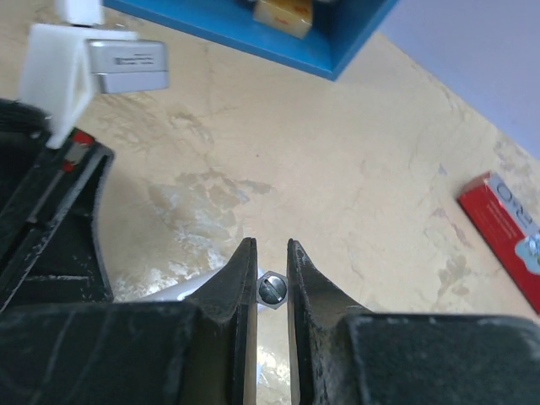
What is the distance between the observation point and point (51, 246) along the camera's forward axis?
0.17 meters

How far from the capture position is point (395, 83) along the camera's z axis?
0.49 m

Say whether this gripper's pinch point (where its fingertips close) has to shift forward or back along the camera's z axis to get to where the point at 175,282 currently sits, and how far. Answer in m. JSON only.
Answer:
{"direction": "forward", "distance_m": 0.116}

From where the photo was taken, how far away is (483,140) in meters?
0.52

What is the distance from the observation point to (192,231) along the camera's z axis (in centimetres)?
28.7

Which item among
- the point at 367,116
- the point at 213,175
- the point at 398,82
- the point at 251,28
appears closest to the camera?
the point at 213,175

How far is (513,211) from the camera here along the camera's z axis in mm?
406

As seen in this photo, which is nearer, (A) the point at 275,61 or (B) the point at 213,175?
(B) the point at 213,175

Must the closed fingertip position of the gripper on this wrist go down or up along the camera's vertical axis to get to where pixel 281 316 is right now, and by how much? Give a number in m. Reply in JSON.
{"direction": "down", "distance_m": 0.077}

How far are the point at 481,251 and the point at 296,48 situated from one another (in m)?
0.35

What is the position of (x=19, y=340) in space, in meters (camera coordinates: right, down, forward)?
(-0.025, 0.013, 0.032)

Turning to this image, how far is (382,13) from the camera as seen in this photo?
0.35m

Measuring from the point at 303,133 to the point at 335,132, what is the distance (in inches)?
1.79

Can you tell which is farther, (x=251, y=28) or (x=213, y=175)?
(x=251, y=28)

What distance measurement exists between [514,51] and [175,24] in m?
0.48

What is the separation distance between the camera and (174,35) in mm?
357

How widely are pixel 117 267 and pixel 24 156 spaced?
0.427ft

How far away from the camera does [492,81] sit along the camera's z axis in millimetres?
530

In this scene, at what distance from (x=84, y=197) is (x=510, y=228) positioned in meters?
0.45

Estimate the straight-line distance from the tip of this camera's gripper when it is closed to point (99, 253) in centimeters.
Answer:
11.8

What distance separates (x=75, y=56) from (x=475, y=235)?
462mm

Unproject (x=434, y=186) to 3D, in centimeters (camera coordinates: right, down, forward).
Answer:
(20.9, -2.9, 43.5)

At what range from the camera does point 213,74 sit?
1.176 ft

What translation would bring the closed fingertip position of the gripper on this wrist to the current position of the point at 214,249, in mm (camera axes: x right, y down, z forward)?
(-52, 18, 139)

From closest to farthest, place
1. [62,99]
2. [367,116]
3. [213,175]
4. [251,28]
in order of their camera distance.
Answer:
[62,99], [213,175], [251,28], [367,116]

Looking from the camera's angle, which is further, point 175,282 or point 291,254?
point 175,282

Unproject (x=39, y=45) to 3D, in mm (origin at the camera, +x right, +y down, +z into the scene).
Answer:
(-110, -75, 152)
